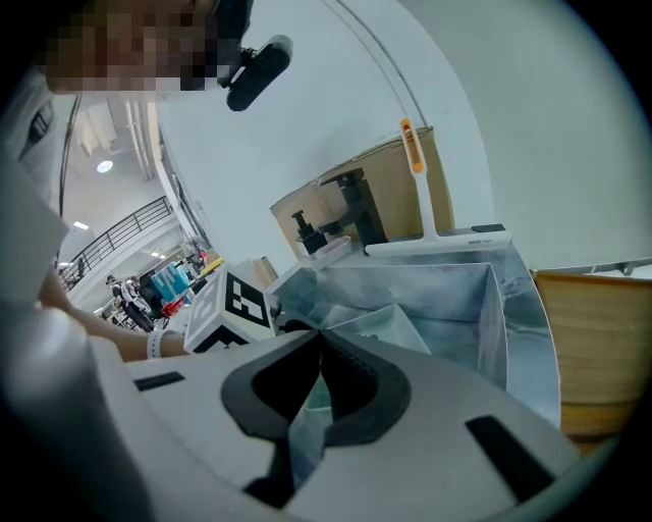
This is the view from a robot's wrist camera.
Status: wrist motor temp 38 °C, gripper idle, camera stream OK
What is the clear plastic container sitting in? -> The clear container is in the grey sink basin.
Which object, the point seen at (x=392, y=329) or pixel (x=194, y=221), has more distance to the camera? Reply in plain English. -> Pixel (x=194, y=221) is farther.
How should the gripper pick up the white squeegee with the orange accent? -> Grasp it by the handle
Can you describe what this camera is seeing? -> A dark-fingered gripper points at a grey sink with a clear container in it, with a black faucet, a pump bottle and a white and orange squeegee around the rim, and a person with a blurred face at the upper left.
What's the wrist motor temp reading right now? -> The wrist motor is at 38 °C.
